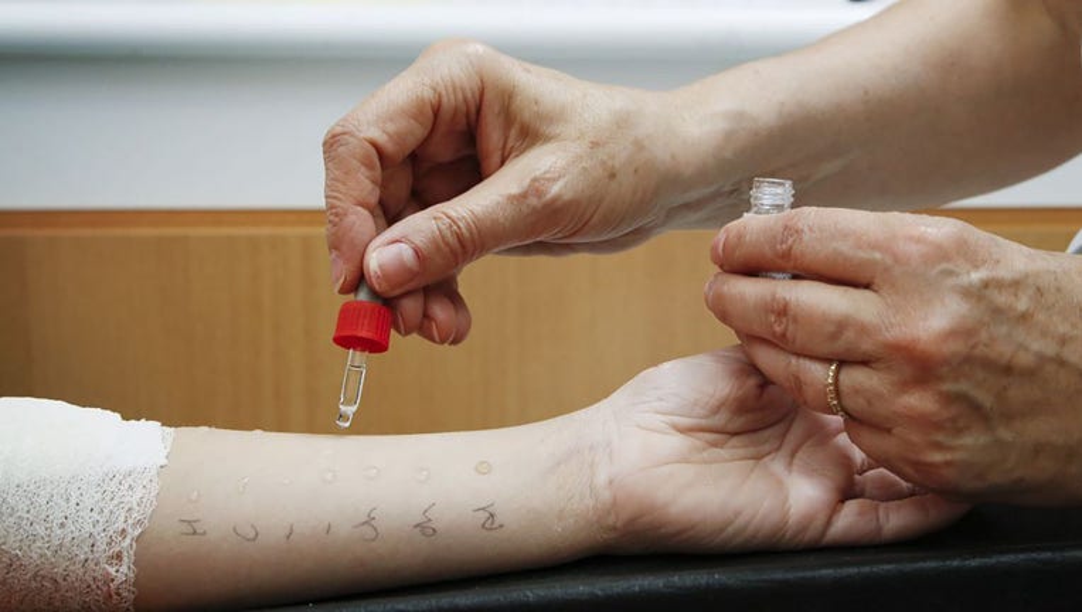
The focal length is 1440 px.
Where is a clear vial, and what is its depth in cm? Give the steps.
Pixel: (772, 204)
Edges: (769, 179), (776, 278)
Apparent span = sqrt((776 - 769)^2 + (278 - 179)^2) = 99 px
Physical span ≈ 3.5 cm
Distance from the camera = focal length * physical span / apparent span = 1440 * 3.5 / 99 = 50.9 cm
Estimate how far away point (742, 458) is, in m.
0.518
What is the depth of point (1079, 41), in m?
0.616
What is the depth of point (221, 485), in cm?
49.2
